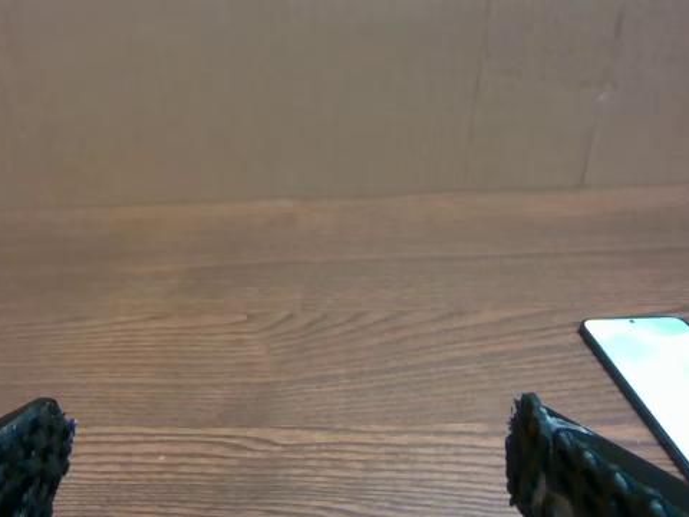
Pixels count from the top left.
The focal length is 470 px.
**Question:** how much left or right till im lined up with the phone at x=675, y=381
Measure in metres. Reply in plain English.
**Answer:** 0.250 m right to line up with the phone at x=675, y=381.

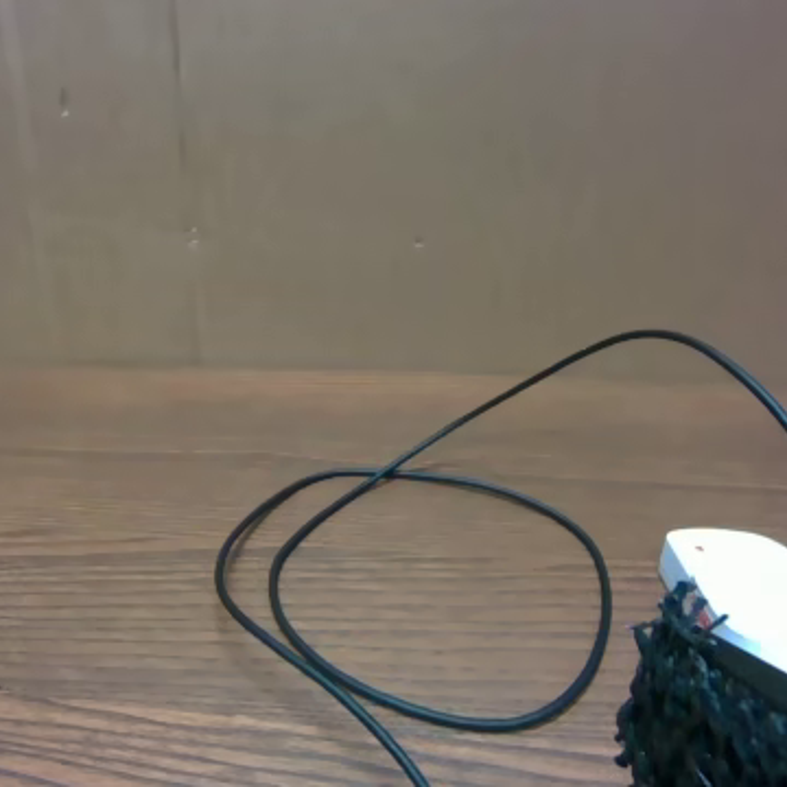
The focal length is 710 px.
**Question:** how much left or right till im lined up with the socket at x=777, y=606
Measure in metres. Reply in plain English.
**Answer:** 0.191 m right to line up with the socket at x=777, y=606.

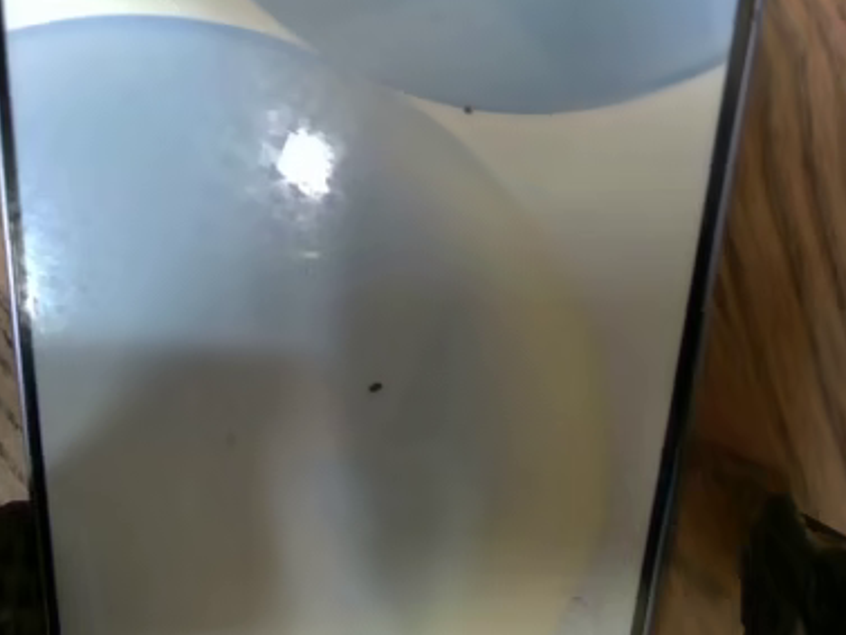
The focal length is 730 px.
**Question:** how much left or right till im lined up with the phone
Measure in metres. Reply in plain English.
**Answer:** 0.005 m left to line up with the phone.

